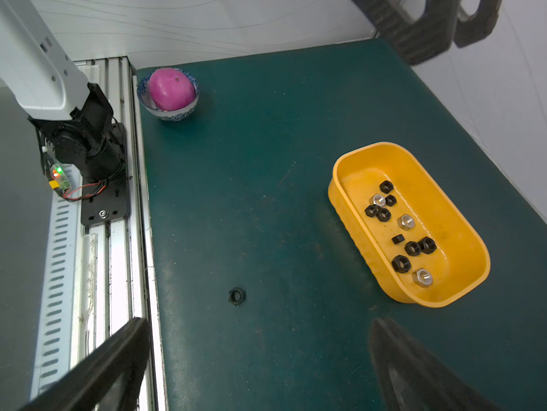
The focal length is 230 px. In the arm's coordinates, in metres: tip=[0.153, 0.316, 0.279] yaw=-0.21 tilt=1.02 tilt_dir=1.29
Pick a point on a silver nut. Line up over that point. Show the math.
Silver nut: pixel (423, 278)
Spot straight below the gripper: (236, 346)
Gap right in the image ≈ 0.308 m
Gap up in the image ≈ 0.092 m
Image right, in the arm's axes = (cos(yaw), sin(yaw)) = (cos(-0.21), sin(-0.21)) = (0.978, -0.208)
Image up, in the arm's axes = (-sin(yaw), cos(yaw)) = (0.208, 0.978)
Move = gap right × image right + gap up × image up = 0.308 × (0.978, -0.208) + 0.092 × (0.208, 0.978) = (0.320, 0.026) m
Goal = tip + move = (0.153, 0.316) + (0.320, 0.026) = (0.473, 0.342) m
Distance to move = √(0.320² + 0.026²) = 0.321 m
Lined up to begin with (within 0.02 m)? 0.321 ≥ 0.02, so no
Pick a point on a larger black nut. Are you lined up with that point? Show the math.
Larger black nut: pixel (411, 249)
Spot straight below the gripper: (236, 346)
Gap right in the image ≈ 0.295 m
Gap up in the image ≈ 0.137 m
Image right, in the arm's axes = (cos(yaw), sin(yaw)) = (cos(-0.21), sin(-0.21)) = (0.978, -0.208)
Image up, in the arm's axes = (-sin(yaw), cos(yaw)) = (0.208, 0.978)
Move = gap right × image right + gap up × image up = 0.295 × (0.978, -0.208) + 0.137 × (0.208, 0.978) = (0.317, 0.073) m
Goal = tip + move = (0.153, 0.316) + (0.317, 0.073) = (0.470, 0.389) m
Distance to move = √(0.317² + 0.073²) = 0.325 m
Lined up (within 0.02 m)? 0.325 ≥ 0.02, so no
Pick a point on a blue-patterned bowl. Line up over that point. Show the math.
Blue-patterned bowl: pixel (177, 114)
Spot straight below the gripper: (236, 346)
Gap right in the image ≈ -0.133 m
Gap up in the image ≈ 0.353 m
Image right, in the arm's axes = (cos(yaw), sin(yaw)) = (cos(-0.21), sin(-0.21)) = (0.978, -0.208)
Image up, in the arm's axes = (-sin(yaw), cos(yaw)) = (0.208, 0.978)
Move = gap right × image right + gap up × image up = -0.133 × (0.978, -0.208) + 0.353 × (0.208, 0.978) = (-0.057, 0.373) m
Goal = tip + move = (0.153, 0.316) + (-0.057, 0.373) = (0.096, 0.689) m
Distance to move = √((-0.057)² + 0.373²) = 0.377 m
Lined up to begin with (within 0.02 m)? 0.377 ≥ 0.02, so no
